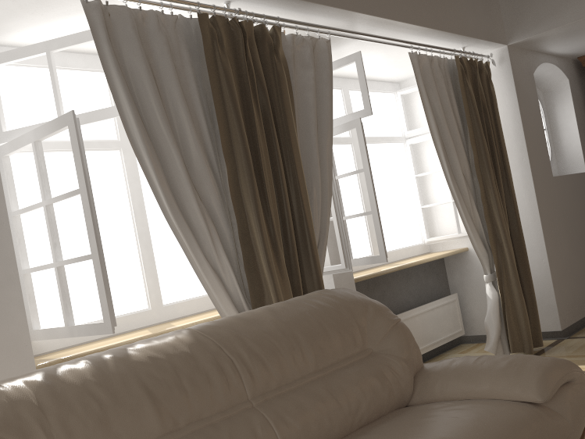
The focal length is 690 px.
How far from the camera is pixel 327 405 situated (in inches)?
85.2

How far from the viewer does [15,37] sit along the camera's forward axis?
3.33 metres

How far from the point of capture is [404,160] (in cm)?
592

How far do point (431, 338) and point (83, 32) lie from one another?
3450mm

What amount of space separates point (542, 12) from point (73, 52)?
340 cm

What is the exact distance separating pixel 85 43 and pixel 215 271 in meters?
1.21

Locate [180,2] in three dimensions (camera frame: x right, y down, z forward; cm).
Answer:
(-49, -95, 306)

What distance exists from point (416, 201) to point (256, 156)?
2943mm

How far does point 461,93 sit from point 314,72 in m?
1.70

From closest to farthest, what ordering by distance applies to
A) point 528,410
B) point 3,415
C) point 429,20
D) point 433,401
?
point 3,415, point 528,410, point 433,401, point 429,20

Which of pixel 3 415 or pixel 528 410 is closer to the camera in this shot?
pixel 3 415

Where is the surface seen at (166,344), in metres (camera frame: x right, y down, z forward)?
(-0.37, 0.37, 2.06)

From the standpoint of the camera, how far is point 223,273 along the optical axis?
3.09m

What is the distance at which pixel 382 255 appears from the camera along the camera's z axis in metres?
4.29

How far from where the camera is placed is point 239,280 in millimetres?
3200

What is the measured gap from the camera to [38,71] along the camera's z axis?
11.8 feet

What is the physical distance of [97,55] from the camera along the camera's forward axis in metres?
3.79

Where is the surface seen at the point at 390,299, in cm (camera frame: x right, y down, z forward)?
(74, 61, 521)

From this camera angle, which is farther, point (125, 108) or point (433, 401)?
point (125, 108)

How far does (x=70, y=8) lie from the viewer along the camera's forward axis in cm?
311

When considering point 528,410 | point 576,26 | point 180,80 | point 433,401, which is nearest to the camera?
point 528,410

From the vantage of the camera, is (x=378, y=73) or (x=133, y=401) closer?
(x=133, y=401)

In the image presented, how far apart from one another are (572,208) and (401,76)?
182 centimetres
